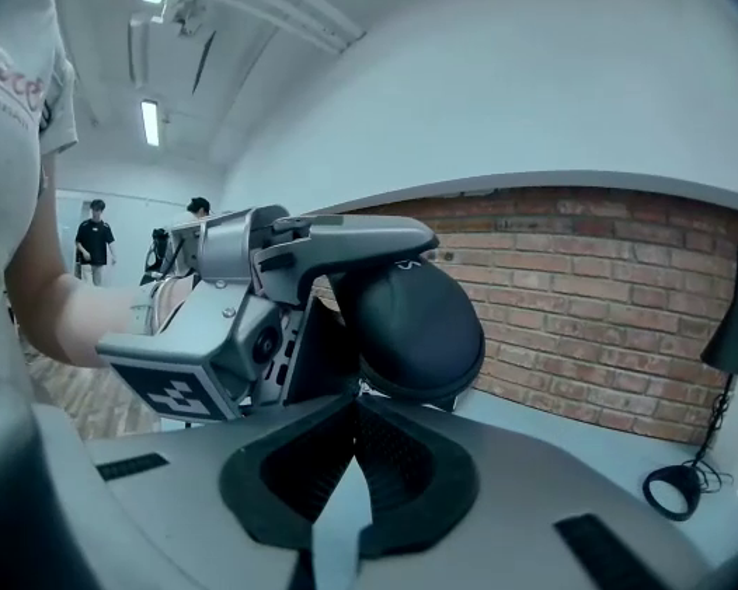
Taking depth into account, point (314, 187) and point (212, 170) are 277.4 centimeters apart.
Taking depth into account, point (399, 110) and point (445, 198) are 44.5 centimeters apart.
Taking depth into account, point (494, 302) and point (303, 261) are 68.5 centimeters apart.
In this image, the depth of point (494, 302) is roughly 64.1 centimeters.
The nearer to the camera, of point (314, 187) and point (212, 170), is point (314, 187).
